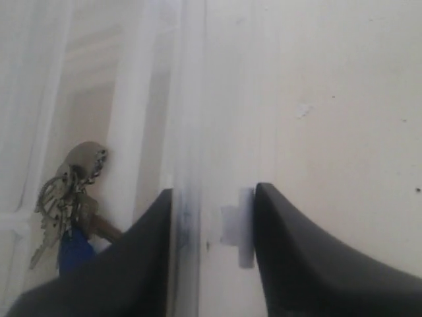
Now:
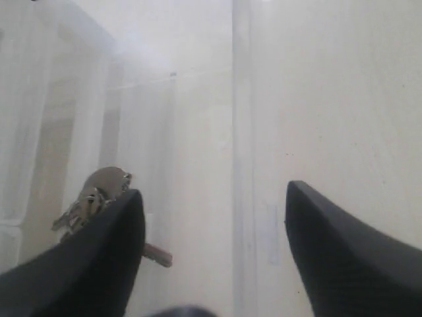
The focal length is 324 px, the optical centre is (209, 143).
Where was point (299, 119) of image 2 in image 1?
[419, 64]
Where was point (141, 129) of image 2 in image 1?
[192, 90]
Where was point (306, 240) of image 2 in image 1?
on the gripper
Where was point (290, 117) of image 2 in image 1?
[405, 63]
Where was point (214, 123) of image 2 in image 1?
[287, 77]
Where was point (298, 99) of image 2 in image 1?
[418, 35]
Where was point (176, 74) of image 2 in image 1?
[235, 17]
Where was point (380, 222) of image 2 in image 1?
out of view
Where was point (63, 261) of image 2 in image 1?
on the gripper
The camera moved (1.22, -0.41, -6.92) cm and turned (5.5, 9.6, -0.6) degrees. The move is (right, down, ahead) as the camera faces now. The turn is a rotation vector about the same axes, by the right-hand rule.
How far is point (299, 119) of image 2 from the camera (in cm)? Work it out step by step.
In image 1: (419, 64)
Lens distortion: small
Corrected for the turn = (419, 64) rotated by (-5.5, -9.6, 0.6) degrees = (347, 103)
Shift in x = 347 − 299 = 48 px
Pixels from centre = 347 − 209 = 138 px
Depth = (focal length × move right − pixels from centre × move ahead) / shift = (324 × 1.22 − 138 × (-6.92)) / 48 = (395.28 − (-954.96)) / 48 = 1350.24 / 48 = 28.1 cm
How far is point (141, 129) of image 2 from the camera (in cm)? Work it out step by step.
In image 1: (192, 90)
Lens distortion: small
Corrected for the turn = (192, 90) rotated by (-5.5, -9.6, 0.6) degrees = (137, 120)
Shift in y = 120 − 129 = -9 px, too small to triangulate
Depth ≈ 33.3 cm
